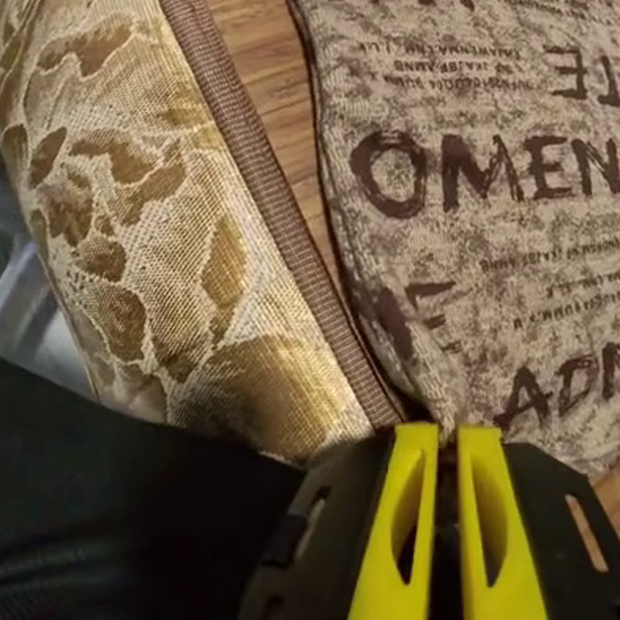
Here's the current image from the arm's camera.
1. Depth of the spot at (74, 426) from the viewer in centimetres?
19.9
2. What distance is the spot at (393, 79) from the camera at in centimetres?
22.8
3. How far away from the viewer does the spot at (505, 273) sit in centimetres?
23.3
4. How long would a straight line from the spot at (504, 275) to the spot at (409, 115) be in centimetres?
10.0
